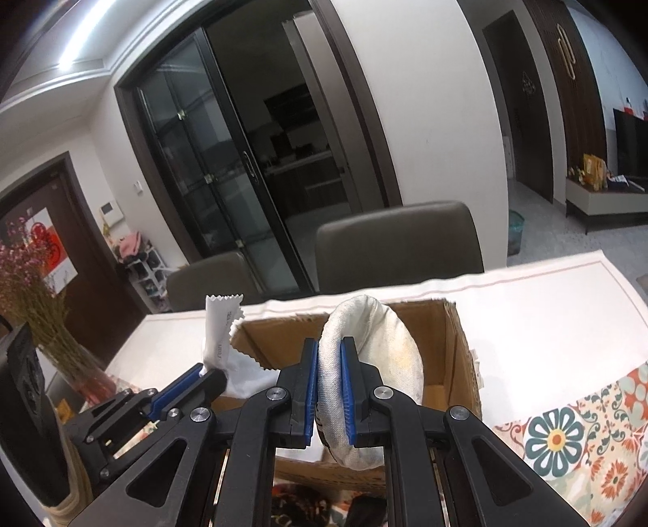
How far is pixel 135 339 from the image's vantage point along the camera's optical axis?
681 mm

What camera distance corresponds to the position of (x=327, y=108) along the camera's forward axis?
117.2cm

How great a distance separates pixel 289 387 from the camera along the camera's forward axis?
0.281ft

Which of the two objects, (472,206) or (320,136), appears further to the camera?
(320,136)

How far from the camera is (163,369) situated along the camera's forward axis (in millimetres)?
494

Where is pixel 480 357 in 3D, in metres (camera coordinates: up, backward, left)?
(-0.109, -0.290, -0.214)

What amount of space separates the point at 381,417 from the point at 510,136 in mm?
3654

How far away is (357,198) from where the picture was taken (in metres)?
1.47

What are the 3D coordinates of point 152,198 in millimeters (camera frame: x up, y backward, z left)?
(590, -1428, 1287)

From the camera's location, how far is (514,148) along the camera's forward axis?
7.208 feet

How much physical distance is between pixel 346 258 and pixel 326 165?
2.81 m

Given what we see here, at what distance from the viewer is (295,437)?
0.214 feet

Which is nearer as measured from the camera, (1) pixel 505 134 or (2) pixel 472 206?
(2) pixel 472 206

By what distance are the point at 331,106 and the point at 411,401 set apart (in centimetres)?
146.0

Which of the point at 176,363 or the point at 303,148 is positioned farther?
the point at 303,148

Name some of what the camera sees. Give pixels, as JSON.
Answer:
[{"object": "floral patterned cloth", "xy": [567, 437]}]

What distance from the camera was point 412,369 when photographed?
128mm

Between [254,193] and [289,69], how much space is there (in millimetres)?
2372
